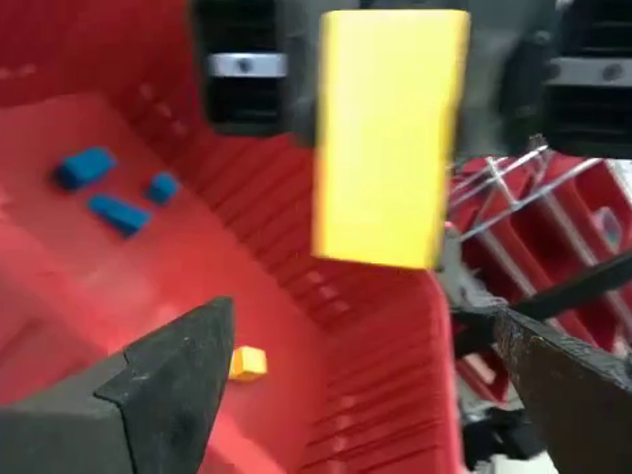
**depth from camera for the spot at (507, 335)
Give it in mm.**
98

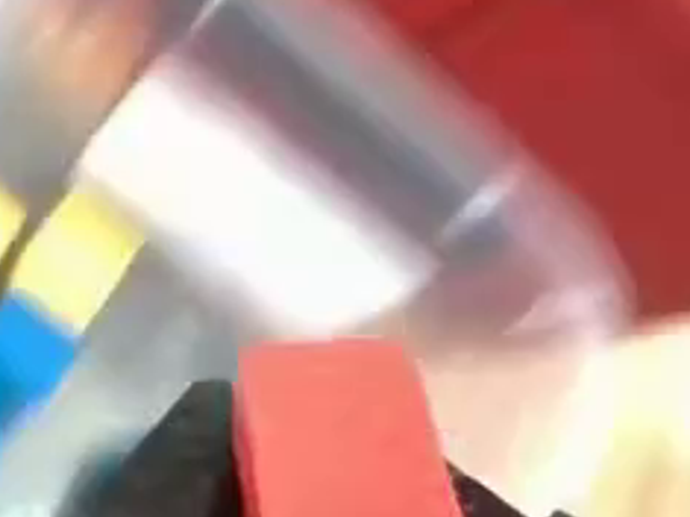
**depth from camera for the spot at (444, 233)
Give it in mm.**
279

